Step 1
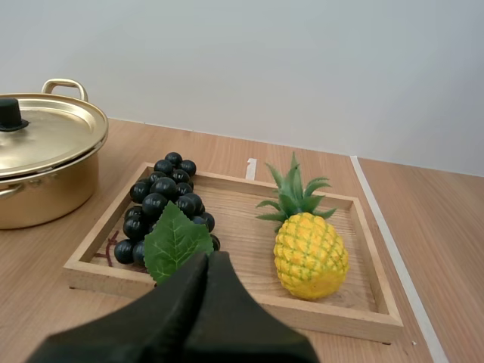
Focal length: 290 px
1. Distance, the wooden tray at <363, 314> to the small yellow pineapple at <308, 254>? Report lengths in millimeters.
64
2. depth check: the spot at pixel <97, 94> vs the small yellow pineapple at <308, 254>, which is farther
spot at pixel <97, 94>
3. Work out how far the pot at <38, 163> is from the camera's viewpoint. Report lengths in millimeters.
244
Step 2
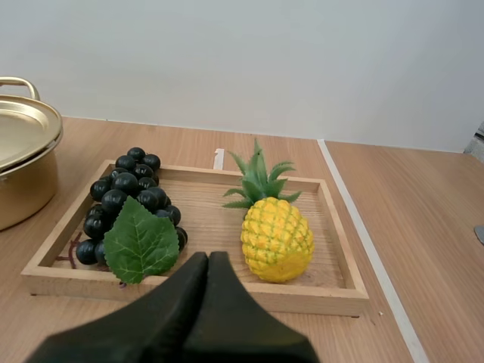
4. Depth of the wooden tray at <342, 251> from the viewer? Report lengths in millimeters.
264
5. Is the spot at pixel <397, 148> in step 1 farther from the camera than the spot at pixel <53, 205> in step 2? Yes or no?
Yes
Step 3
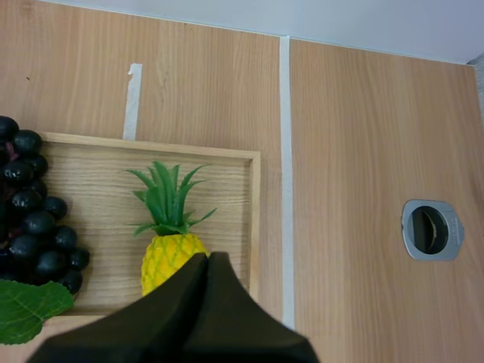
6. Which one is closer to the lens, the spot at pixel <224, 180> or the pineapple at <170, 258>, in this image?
pineapple at <170, 258>
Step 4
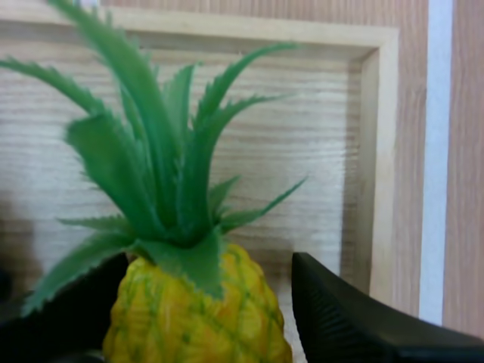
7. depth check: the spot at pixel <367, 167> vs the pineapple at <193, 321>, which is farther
spot at pixel <367, 167>
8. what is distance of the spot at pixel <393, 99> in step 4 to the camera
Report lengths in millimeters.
114
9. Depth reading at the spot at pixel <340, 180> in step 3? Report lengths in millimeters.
327
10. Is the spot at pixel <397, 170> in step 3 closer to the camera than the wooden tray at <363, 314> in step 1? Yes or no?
No
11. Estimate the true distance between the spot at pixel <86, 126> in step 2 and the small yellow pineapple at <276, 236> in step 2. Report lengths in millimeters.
381
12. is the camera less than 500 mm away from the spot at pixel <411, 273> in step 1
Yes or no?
Yes
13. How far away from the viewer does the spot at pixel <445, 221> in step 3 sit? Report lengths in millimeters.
342
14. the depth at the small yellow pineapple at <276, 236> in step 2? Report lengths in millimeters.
216
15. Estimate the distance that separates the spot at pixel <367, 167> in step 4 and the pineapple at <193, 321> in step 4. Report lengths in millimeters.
90
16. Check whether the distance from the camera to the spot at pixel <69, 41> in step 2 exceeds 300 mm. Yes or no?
Yes
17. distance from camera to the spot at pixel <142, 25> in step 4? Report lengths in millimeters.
108
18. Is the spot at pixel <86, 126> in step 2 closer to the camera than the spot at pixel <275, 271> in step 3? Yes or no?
No
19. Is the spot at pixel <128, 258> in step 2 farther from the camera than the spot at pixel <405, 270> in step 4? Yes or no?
Yes
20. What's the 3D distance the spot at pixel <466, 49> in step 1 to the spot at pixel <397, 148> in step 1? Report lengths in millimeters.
156
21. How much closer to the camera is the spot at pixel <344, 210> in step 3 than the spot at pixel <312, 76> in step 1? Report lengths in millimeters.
100
